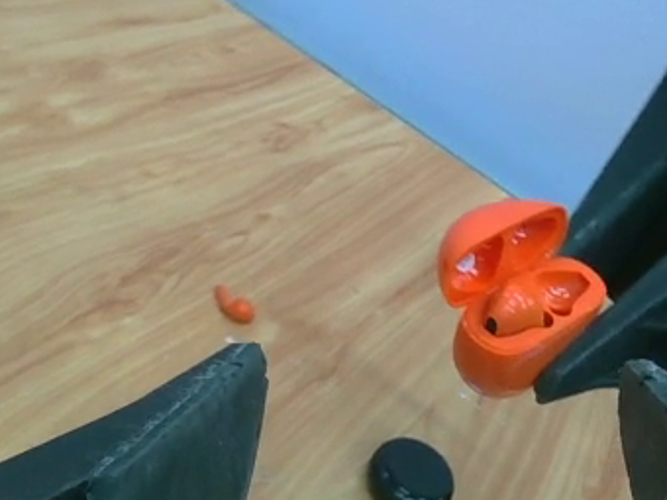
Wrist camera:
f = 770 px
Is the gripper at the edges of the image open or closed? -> The gripper is open, with its dark jaws spread apart.
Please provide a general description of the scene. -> A wood-grain surface holds a small orange earbud and a round black object, with a pale blue-grey area beyond its edge. To the right, an orange earbud case with its lid raised is beside dark gripper fingers. Another dark jaw extends in from the lower left.
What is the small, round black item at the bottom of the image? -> A black, disc-like object with a rounded edge
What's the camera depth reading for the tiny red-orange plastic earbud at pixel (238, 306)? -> 18.7 in
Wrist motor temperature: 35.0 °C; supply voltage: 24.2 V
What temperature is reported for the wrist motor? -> The reported wrist motor temperature is 35.0 °C.
